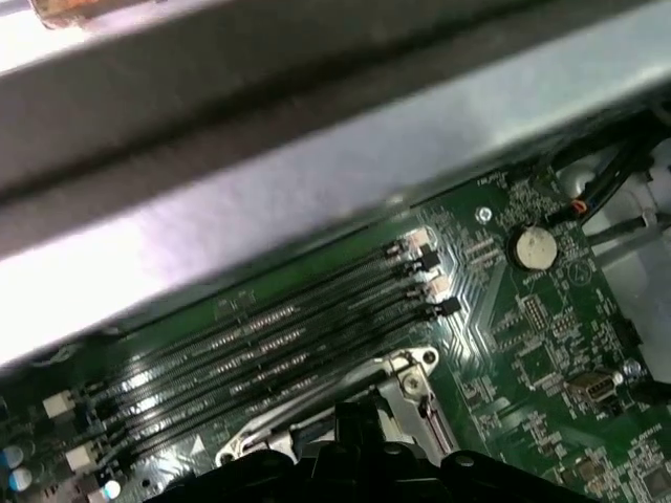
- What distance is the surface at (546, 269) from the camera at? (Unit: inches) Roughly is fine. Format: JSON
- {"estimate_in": 8}
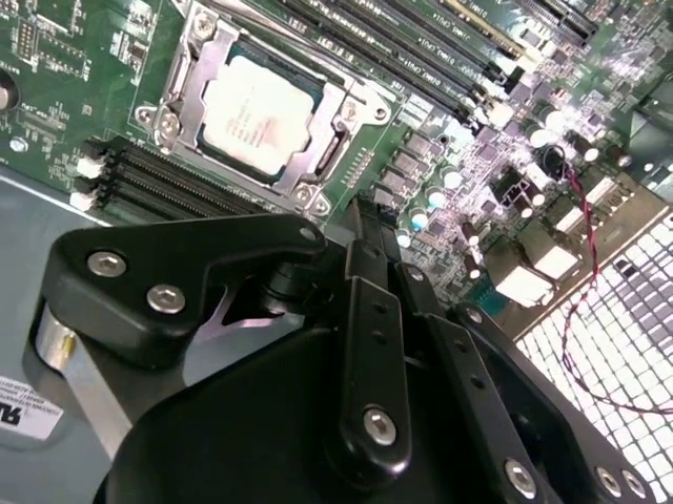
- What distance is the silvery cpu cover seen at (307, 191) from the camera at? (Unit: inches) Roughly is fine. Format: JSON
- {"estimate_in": 8}
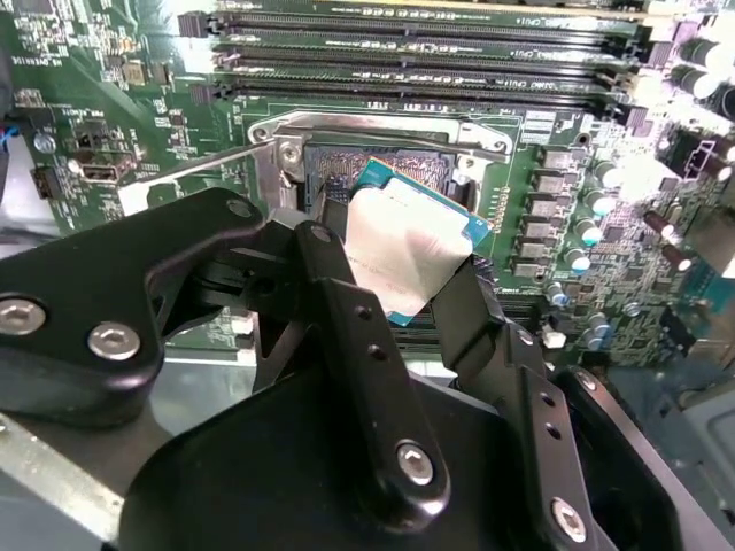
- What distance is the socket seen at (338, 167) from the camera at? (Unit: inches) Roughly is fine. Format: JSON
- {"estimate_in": 7}
